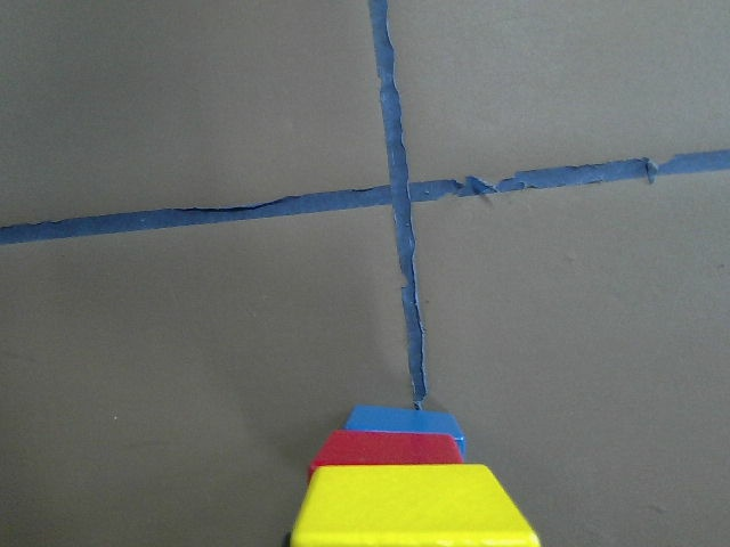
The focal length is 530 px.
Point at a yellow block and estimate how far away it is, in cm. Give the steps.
Position in the image: (358, 506)
Edges: (302, 505), (514, 505)
Size in pixels = 514 − 302 = 212 px
Physical size ≈ 5.5 cm
Distance = focal length × physical size ÷ size in pixels = 530 × 5.5 ÷ 212 = 13.8 cm
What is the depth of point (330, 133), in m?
0.277
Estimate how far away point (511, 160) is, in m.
0.271
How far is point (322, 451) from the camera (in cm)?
19.1
